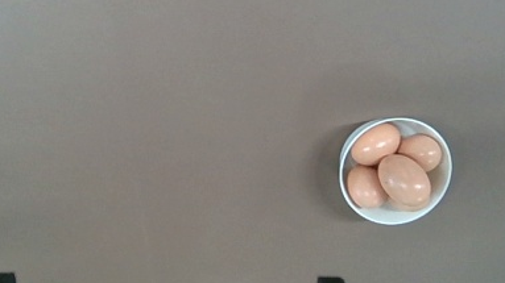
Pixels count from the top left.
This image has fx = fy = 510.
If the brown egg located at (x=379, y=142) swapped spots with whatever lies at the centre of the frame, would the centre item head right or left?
right
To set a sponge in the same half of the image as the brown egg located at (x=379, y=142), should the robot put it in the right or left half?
right
